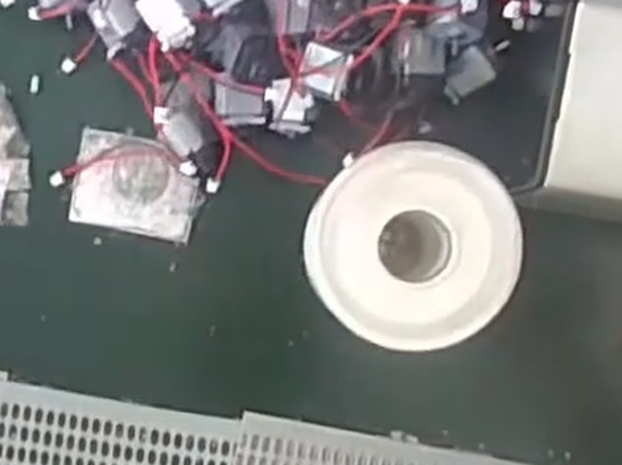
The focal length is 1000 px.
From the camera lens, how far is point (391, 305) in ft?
1.035

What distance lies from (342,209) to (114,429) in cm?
13.3

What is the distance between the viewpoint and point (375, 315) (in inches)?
12.38

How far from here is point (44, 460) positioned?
37.4 centimetres

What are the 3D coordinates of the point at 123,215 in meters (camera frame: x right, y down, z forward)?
(-0.071, -0.006, 0.373)

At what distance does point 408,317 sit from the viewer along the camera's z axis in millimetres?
315

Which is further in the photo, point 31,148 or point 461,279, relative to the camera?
point 31,148

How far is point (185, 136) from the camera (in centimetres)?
36.0

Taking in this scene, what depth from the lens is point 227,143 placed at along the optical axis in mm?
353

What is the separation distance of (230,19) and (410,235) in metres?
0.102

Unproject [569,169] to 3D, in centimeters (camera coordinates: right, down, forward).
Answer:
(7.5, -1.8, 30.1)

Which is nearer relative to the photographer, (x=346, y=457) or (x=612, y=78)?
(x=612, y=78)

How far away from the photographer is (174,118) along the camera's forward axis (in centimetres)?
35.8

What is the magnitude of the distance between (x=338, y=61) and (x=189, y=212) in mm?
82

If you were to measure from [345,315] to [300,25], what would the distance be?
100 millimetres

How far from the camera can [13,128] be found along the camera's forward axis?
371mm

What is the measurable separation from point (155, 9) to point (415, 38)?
0.089m

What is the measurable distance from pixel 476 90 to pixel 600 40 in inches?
2.68

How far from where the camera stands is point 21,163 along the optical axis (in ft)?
1.224

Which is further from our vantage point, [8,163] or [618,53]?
[8,163]

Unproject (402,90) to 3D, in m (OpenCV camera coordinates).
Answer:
(0.031, -0.049, 0.352)
